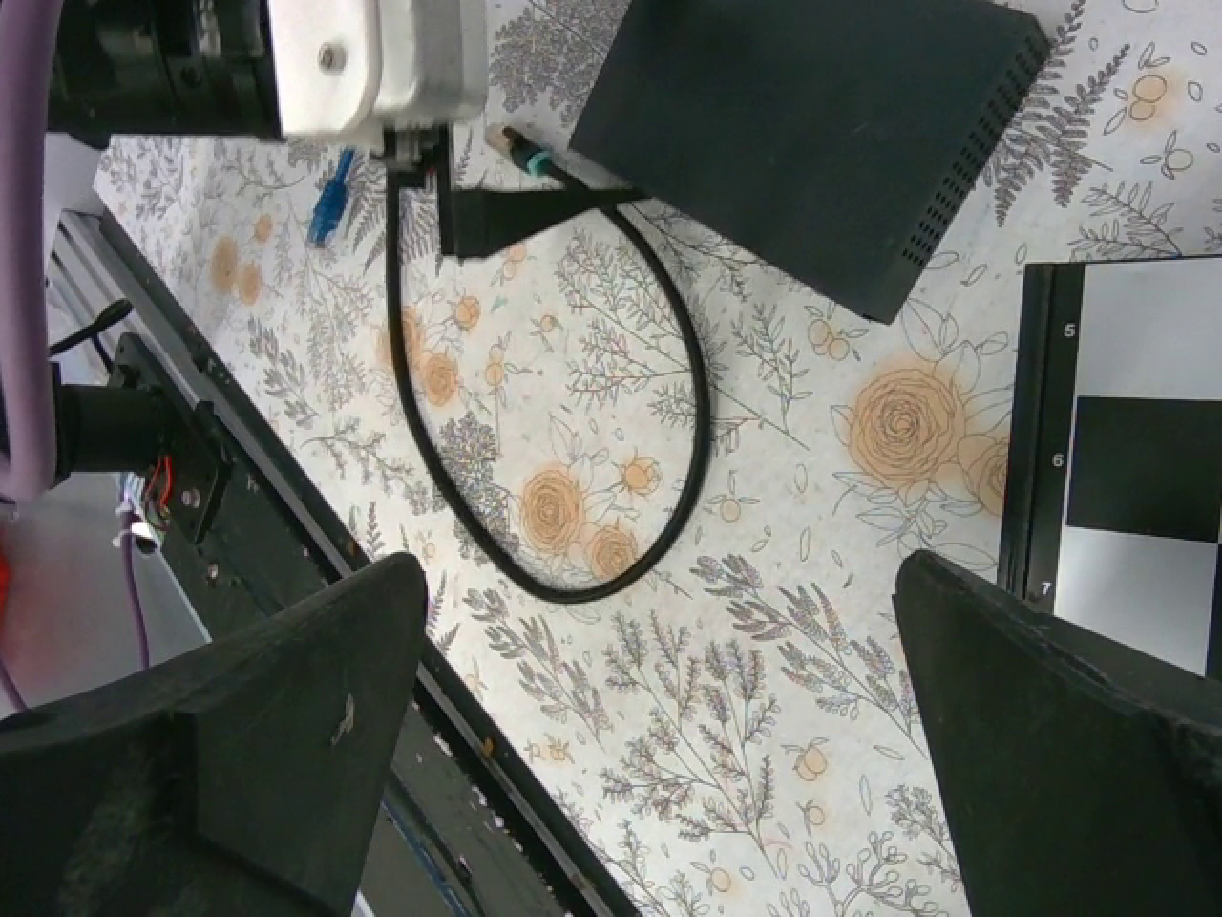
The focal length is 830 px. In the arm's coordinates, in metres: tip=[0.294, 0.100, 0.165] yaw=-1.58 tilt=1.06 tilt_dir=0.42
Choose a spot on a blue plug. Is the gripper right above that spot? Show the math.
Blue plug: at (333, 199)
Going straight down, the gripper lands at: (948, 536)
Error right in the image ≈ -0.349 m
Error up in the image ≈ 0.190 m
Image right, in the arm's axes = (cos(yaw), sin(yaw)) = (cos(-1.58), sin(-1.58)) = (-0.009, -1.000)
Image up, in the arm's axes = (-sin(yaw), cos(yaw)) = (1.000, -0.009)
Move = error right × image right + error up × image up = -0.349 × (-0.009, -1.000) + 0.190 × (1.000, -0.009) = (0.193, 0.347) m
Target = tip + move = (0.294, 0.100) + (0.193, 0.347) = (0.487, 0.447) m
Distance to move = √(0.193² + 0.347²) = 0.397 m
Lined up (within 0.02 m)? 0.397 ≥ 0.02, so no
